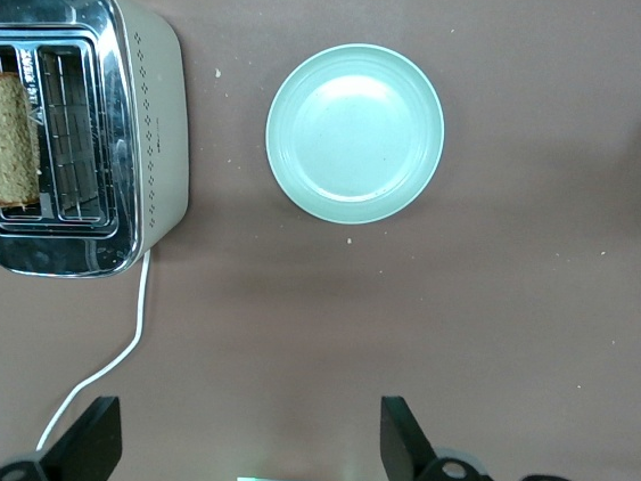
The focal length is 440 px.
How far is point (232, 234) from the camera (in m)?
0.559
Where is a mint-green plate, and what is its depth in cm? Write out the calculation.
Location: (356, 119)
Endpoints: (355, 45), (355, 223)
Size in pixels = 223 - 45 = 178 px
Actual size ≈ 19.7 cm
Depth = focal length * actual size / size in pixels = 440 * 19.7 / 178 = 48.7 cm
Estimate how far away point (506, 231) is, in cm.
53.8
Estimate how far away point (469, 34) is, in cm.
47.7
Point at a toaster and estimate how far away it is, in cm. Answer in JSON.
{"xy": [96, 59], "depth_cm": 33.5}
